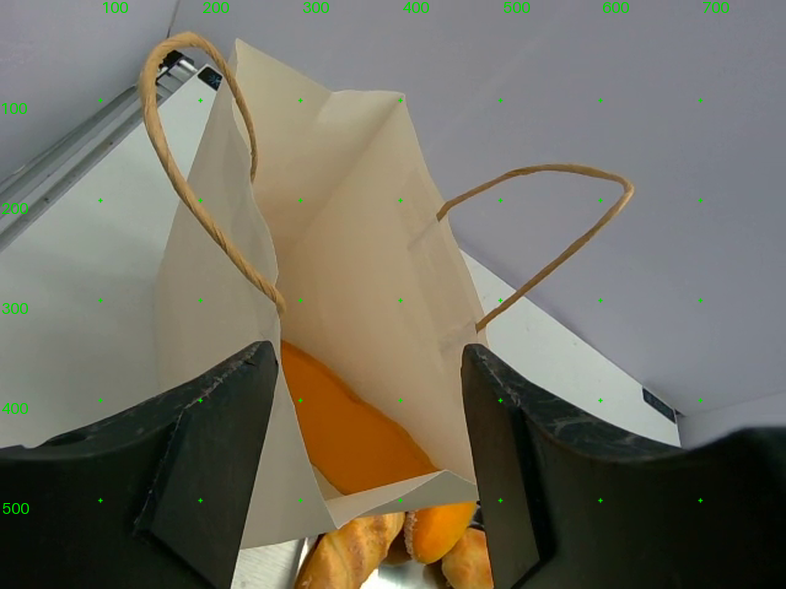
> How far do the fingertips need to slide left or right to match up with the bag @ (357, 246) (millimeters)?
16 mm left
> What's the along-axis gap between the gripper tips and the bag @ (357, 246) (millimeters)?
about 188 mm
